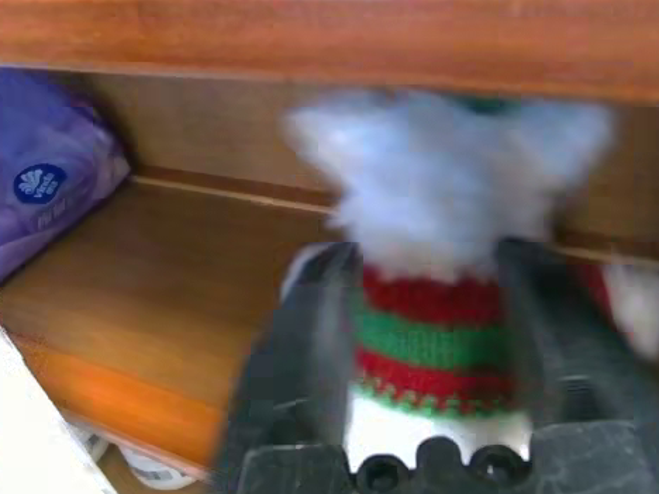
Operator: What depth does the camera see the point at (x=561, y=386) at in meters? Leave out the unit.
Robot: 0.071
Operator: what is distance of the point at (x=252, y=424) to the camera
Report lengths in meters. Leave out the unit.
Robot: 0.072
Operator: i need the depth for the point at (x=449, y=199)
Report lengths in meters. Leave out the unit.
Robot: 0.112
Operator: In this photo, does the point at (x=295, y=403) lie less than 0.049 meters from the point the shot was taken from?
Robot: no
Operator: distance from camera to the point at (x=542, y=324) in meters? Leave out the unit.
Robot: 0.081
